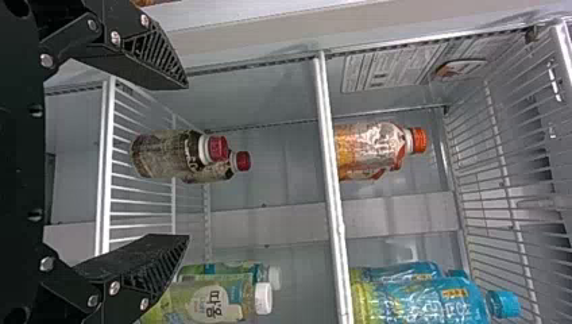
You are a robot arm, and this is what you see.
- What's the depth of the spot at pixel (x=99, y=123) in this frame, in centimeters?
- Approx. 59.3 centimeters.
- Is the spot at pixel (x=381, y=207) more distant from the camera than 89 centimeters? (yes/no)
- No.
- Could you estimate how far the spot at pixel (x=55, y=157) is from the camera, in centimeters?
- Approx. 77.9 centimeters.
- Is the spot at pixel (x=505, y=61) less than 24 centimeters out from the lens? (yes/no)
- No.
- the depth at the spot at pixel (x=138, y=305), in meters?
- Approx. 0.130 meters.
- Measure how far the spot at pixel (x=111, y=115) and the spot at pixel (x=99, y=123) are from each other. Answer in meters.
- Approx. 0.268 meters.
